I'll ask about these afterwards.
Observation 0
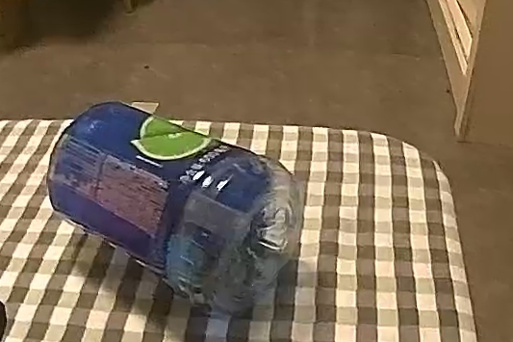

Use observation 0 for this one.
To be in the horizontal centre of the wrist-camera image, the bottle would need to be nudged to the right.
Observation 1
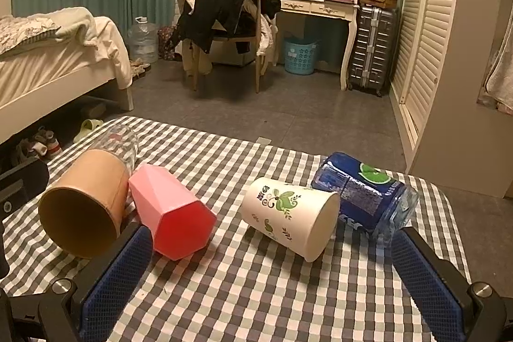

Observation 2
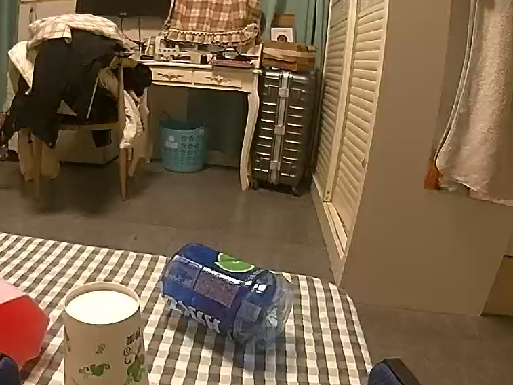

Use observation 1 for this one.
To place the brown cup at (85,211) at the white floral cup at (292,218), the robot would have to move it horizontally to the right in the image.
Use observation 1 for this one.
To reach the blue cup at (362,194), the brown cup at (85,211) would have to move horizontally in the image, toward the right.
